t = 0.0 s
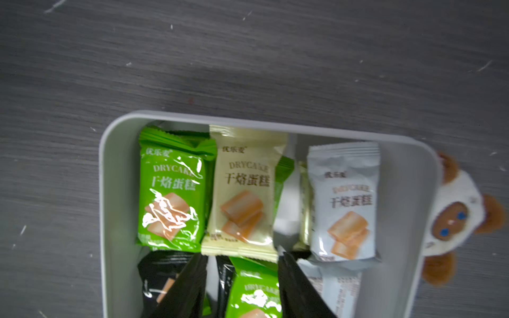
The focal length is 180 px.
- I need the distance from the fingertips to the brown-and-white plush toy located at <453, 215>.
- 5.9 inches
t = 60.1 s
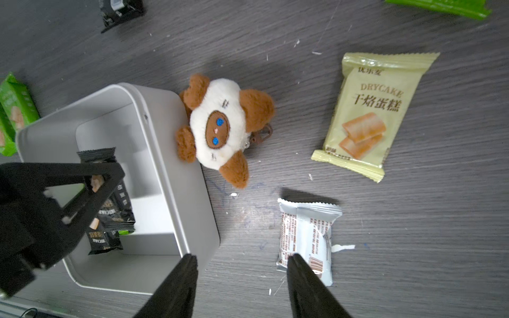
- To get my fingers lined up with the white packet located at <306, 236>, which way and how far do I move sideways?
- Right 2.1 inches
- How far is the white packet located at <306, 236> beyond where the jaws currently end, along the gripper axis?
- 2.2 inches
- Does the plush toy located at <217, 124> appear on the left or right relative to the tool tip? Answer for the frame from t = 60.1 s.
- Left
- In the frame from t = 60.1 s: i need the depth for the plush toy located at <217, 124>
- 5.7 inches
